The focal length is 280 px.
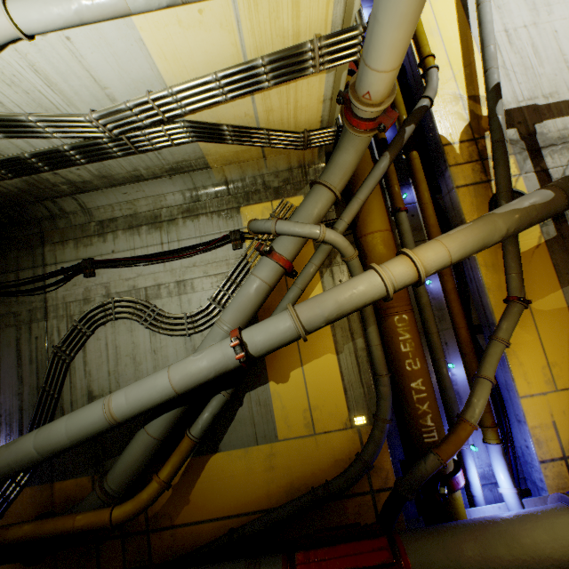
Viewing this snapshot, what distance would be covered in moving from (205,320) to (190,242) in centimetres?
162

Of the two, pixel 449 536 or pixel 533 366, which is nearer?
pixel 449 536

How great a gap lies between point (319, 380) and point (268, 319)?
5.69 feet

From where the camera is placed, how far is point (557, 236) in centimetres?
541

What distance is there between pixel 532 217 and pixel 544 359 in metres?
2.64

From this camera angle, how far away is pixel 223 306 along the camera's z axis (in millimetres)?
5422

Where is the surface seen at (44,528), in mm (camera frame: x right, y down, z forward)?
(-3375, 3438, 4008)

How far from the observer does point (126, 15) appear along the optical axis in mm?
2623

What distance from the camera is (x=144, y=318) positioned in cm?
541

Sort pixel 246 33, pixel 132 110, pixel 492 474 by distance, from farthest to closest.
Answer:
pixel 492 474
pixel 132 110
pixel 246 33

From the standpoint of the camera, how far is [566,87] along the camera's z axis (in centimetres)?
589

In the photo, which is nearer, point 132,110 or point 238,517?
point 132,110

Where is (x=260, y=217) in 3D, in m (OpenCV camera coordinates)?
(-0.48, -1.35, 5.74)

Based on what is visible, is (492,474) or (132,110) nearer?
(132,110)

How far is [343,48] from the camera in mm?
3438

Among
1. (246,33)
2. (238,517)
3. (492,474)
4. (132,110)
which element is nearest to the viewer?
(246,33)

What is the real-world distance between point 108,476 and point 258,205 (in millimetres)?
5285

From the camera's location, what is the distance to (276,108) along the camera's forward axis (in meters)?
4.36

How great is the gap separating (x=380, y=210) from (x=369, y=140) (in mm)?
1307

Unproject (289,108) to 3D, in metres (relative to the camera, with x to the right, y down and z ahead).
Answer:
(0.08, -2.72, 4.38)

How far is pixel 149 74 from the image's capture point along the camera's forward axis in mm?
3461

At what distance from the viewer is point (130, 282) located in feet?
18.5

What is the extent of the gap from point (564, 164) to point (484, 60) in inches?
102
